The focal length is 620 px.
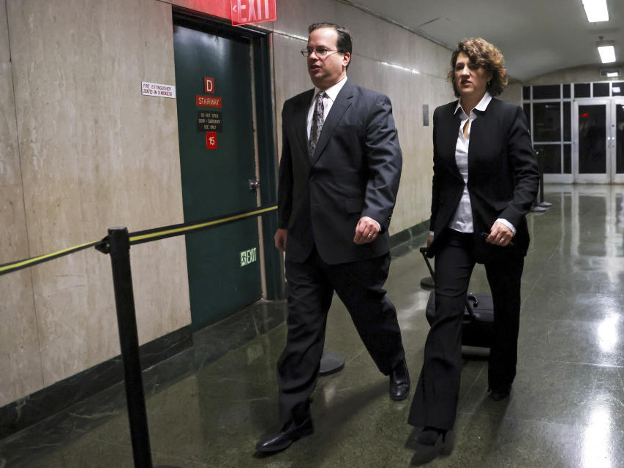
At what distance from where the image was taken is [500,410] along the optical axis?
115 inches

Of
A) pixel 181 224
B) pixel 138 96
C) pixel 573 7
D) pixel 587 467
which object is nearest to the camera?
pixel 587 467

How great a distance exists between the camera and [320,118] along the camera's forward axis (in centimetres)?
271

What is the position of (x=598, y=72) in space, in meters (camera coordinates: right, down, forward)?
(7.57, -4.27, 16.40)

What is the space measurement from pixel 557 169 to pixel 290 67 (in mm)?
14025

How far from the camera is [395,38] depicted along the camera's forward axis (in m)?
7.91

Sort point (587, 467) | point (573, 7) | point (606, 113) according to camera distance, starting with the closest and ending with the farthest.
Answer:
1. point (587, 467)
2. point (573, 7)
3. point (606, 113)

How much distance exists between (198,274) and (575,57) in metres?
13.0

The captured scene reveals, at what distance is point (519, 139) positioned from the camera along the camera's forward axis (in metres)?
2.61

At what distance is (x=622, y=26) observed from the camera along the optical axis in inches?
429

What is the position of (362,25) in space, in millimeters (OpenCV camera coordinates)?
(564, -2325, 6941)

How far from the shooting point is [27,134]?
2.96 meters

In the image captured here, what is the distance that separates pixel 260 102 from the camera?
5.00 meters

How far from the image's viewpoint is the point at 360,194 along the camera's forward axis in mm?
2690

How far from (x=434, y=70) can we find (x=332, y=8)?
3.77 metres

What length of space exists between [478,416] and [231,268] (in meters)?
2.44

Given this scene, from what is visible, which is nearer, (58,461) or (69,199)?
(58,461)

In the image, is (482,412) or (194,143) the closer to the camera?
(482,412)

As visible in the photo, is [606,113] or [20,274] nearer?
[20,274]

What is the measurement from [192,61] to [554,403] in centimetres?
314

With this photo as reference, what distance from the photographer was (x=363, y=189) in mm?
2721

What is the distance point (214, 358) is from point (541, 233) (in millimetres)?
5697

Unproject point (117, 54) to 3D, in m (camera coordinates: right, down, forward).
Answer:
(-1.09, -1.00, 3.48)
